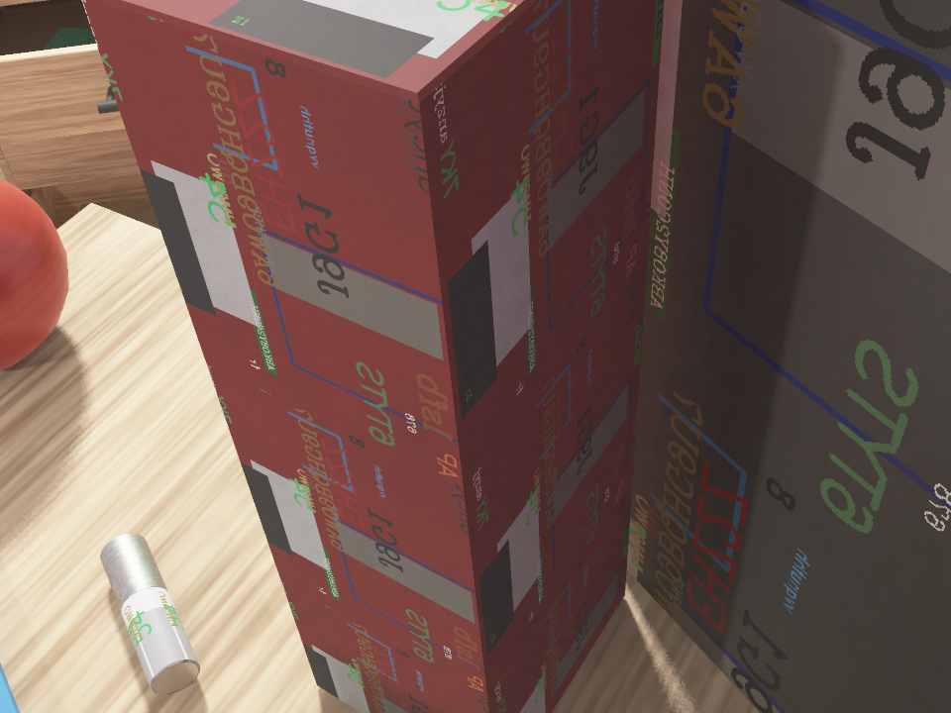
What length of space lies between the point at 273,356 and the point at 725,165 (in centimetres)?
9.0

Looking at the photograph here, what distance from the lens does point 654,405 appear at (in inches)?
10.63

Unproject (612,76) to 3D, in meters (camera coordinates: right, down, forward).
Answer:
(0.023, -0.046, 0.182)

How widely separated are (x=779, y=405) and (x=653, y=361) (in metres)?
0.042

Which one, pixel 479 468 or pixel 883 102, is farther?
pixel 479 468

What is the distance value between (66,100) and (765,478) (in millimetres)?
999

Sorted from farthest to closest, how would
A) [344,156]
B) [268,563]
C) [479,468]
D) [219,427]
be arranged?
1. [219,427]
2. [268,563]
3. [479,468]
4. [344,156]

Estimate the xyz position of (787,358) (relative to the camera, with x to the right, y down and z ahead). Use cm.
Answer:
(6.1, 0.0, 21.6)

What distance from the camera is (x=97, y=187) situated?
1.507 m

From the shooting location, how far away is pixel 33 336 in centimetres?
38.6

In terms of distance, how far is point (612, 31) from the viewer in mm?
176

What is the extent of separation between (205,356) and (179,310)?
0.219 m

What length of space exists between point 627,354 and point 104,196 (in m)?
1.403

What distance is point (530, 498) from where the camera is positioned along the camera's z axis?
0.223 metres

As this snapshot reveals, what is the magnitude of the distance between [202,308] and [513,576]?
0.085 meters

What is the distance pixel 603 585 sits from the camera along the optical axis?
29.9cm

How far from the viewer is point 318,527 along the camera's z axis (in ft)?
0.780

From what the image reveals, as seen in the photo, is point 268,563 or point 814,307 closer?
point 814,307

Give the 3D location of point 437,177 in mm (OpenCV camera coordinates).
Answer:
(-5, -24, 146)

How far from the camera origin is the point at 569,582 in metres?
0.269

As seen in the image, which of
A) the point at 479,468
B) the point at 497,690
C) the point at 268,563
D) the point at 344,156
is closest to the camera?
the point at 344,156

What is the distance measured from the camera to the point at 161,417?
38.6cm
